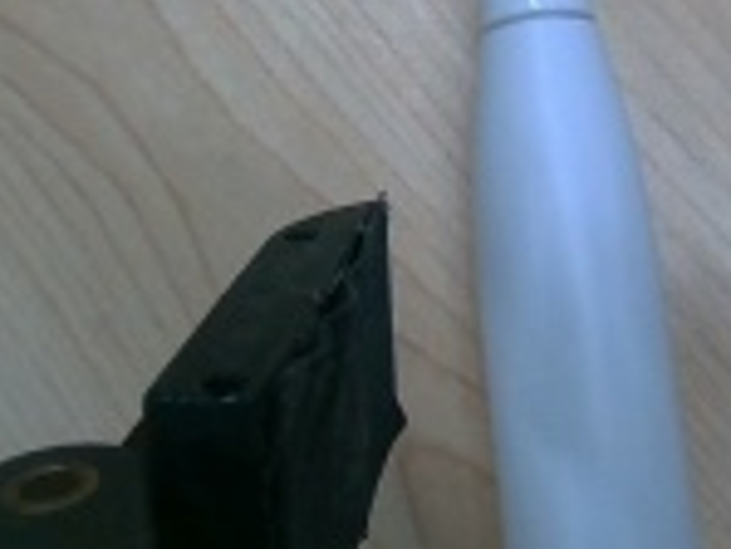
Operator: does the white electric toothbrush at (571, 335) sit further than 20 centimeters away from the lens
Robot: no
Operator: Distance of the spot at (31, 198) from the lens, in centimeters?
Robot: about 16.2 centimeters
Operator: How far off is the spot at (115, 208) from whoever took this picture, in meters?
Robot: about 0.161 meters
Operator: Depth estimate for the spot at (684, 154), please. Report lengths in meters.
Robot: about 0.152 meters
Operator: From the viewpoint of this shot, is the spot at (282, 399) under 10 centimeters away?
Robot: yes
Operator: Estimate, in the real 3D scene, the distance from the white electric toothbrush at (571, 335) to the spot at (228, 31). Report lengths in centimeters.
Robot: about 6.8 centimeters
